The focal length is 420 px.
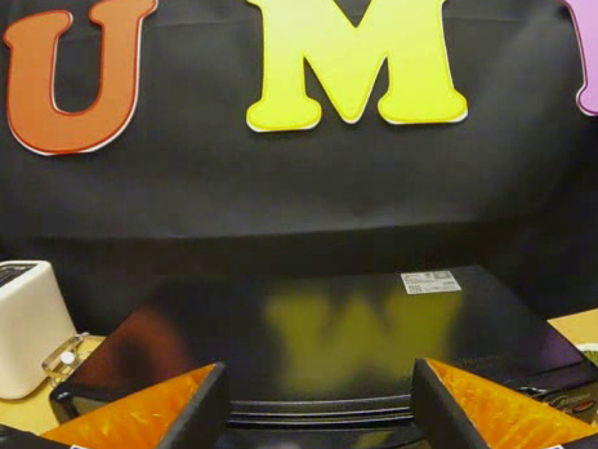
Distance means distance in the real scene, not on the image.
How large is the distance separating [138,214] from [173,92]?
203 millimetres

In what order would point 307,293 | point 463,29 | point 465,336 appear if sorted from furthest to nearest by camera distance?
point 463,29 → point 307,293 → point 465,336

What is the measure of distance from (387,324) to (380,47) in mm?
453

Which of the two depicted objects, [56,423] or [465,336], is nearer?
[465,336]

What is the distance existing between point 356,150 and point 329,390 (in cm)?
41.0

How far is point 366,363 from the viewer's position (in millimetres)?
216

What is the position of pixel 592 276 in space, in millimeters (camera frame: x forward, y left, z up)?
(581, -507, -117)

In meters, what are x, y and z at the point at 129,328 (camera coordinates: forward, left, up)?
(0.271, 0.122, -0.086)

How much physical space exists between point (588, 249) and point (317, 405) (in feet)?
2.012

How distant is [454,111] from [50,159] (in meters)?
0.611

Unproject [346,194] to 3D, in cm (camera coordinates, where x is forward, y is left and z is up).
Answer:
(54.9, -6.3, 4.6)

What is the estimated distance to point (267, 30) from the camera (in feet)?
1.722

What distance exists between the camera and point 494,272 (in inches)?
22.55

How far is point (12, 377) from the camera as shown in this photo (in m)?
0.358

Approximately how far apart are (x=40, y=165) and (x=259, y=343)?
517mm

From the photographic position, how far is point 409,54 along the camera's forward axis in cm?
52.6

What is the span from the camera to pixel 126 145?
1.785 feet

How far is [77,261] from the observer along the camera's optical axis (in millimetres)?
569

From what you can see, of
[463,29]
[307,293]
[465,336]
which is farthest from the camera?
[463,29]

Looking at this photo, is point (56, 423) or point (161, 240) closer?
point (56, 423)

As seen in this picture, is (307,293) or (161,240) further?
(161,240)

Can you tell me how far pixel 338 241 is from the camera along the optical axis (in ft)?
1.826

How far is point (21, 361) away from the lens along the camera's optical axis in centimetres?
38.0
